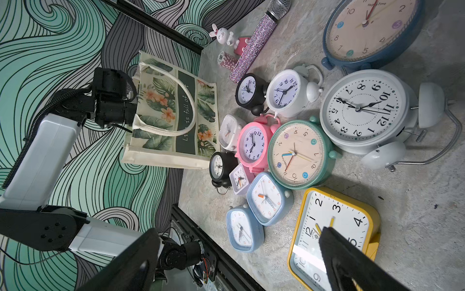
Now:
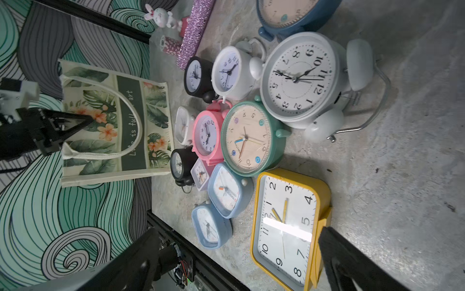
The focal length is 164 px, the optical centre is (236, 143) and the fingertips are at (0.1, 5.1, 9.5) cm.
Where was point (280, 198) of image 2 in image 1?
[325, 215]
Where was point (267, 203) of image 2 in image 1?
[311, 218]
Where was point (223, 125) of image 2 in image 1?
[272, 137]
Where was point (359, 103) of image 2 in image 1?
[423, 140]
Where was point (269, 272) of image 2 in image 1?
[307, 285]
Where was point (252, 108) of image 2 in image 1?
[306, 127]
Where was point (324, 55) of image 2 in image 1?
[392, 92]
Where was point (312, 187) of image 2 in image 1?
[365, 210]
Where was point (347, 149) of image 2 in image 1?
[404, 181]
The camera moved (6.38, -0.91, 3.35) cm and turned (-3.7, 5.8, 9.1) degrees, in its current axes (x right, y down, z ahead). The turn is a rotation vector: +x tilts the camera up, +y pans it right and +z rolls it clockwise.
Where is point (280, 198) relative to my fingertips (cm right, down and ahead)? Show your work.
Same point in image 1: (325, 215)
Lens distortion: small
Corrected for the turn = (325, 215) rotated by (3.7, -5.8, -9.1) degrees = (311, 187)
Disparity in x = 311 - 280 = 31 px
Pixels from centre = 311 - 236 = 75 px
Depth = (focal length * move right - pixels from centre * move ahead) / disparity = (164 * 6.38 - 75 * 3.35) / 31 = (1046.32 - 251.25) / 31 = 795.07 / 31 = 25.6 cm
Right of the camera ≈ 6.8 cm
Down from the camera ≈ 7.9 cm
From the fingertips = (right, down, depth) - fingertips = (6.8, 7.9, 25.6) - (0.1, 5.1, 9.5) = (6.7, 2.8, 16.1) cm
Between the fingers? no
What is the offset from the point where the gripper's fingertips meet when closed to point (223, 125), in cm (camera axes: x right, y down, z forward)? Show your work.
Same point in image 1: (272, 137)
Lens distortion: small
Corrected for the turn = (272, 137) rotated by (3.7, -5.8, -9.1) degrees = (253, 122)
Disparity in x = 253 - 223 = 30 px
Pixels from centre = 253 - 236 = 17 px
Depth = (focal length * move right - pixels from centre * move ahead) / disparity = (164 * 6.38 - 17 * 3.35) / 30 = (1046.32 - 56.95) / 30 = 989.37 / 30 = 33.0 cm
Right of the camera = (x - centre x) * depth / focal length = (223 - 236) * 33.0 / 164 = -2.6 cm
Down from the camera = (y - centre y) * depth / focal length = (125 - 143) * 33.0 / 164 = -3.6 cm
From the fingertips = (right, down, depth) - fingertips = (-2.6, -3.6, 33.0) - (0.1, 5.1, 9.5) = (-2.7, -8.7, 23.5) cm
Between the fingers? no
